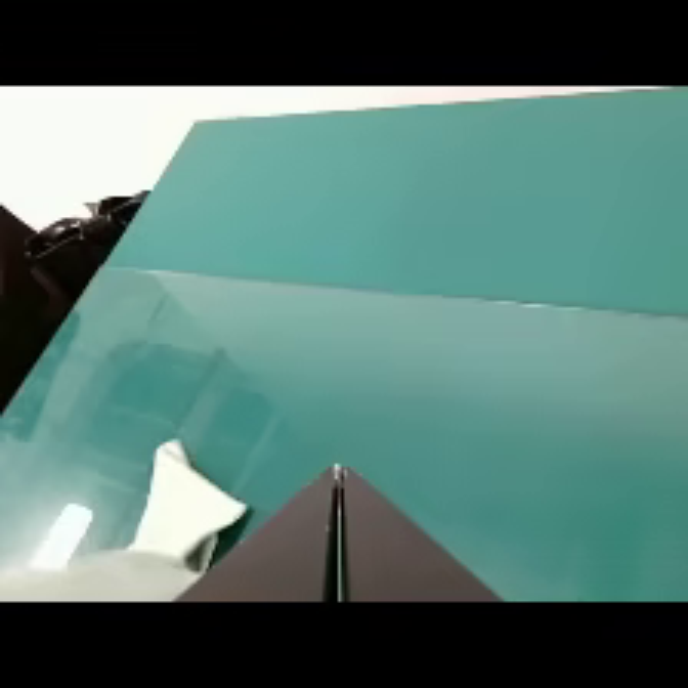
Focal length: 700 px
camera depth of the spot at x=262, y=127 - 1112 millimetres.
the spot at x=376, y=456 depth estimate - 696 millimetres.
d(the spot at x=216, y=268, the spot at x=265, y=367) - 210 millimetres.
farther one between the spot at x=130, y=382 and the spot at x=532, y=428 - The spot at x=130, y=382.
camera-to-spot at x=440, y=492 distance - 644 millimetres.
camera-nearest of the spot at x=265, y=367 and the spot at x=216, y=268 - The spot at x=265, y=367.
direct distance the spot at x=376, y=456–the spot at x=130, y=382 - 378 millimetres.
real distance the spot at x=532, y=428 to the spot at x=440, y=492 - 102 millimetres.
